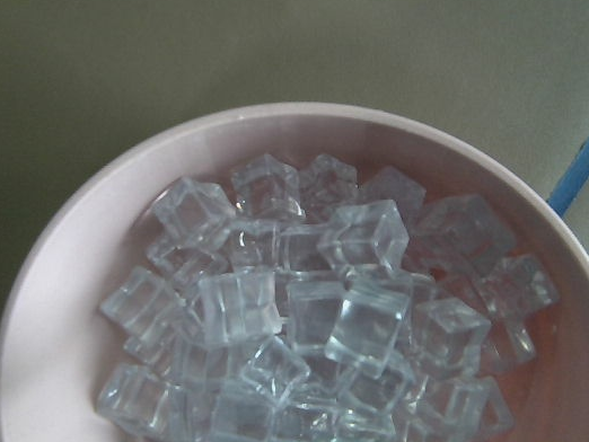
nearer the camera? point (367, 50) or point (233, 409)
Point (233, 409)
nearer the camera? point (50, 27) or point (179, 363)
Point (179, 363)
